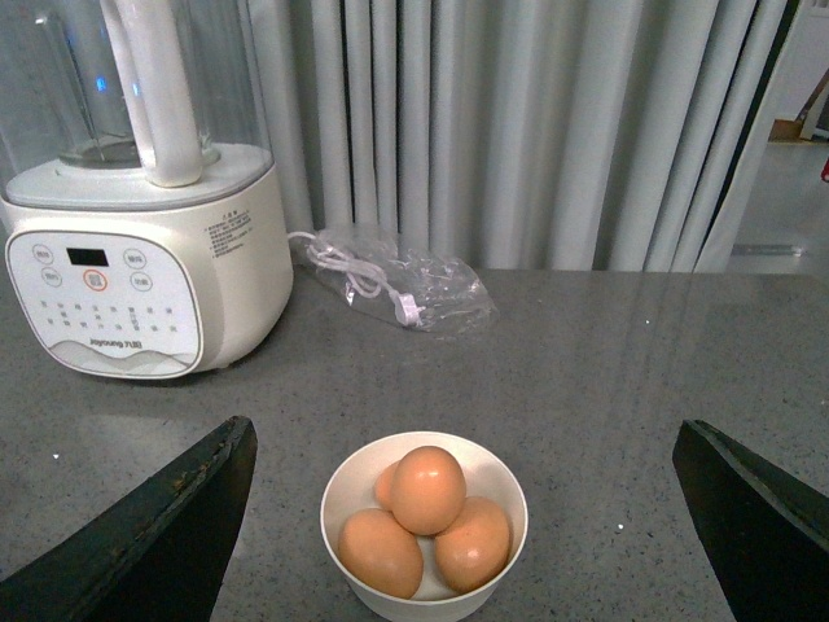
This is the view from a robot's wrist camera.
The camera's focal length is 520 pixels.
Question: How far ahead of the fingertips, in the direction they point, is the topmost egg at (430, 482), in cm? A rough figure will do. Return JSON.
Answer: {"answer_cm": 12}

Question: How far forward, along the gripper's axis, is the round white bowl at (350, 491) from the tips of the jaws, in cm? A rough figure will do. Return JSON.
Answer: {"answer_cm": 15}

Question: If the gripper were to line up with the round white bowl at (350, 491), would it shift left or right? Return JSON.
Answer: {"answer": "left"}

